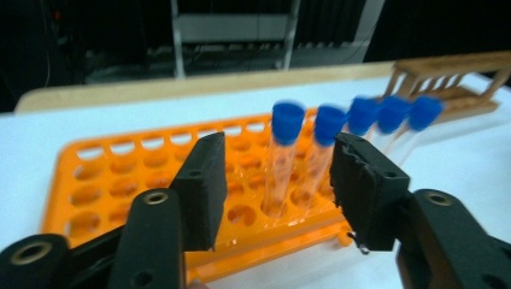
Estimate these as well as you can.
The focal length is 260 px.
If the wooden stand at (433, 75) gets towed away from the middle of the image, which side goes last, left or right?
left

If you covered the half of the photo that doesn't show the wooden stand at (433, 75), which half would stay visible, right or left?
right

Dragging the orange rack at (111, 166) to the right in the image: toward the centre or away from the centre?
toward the centre

